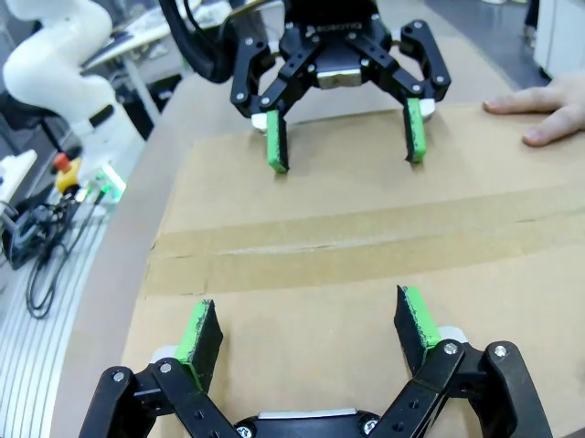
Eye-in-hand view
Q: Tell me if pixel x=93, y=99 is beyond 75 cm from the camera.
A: no
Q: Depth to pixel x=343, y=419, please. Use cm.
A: about 7.5 cm
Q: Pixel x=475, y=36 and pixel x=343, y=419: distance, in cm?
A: about 340.5 cm
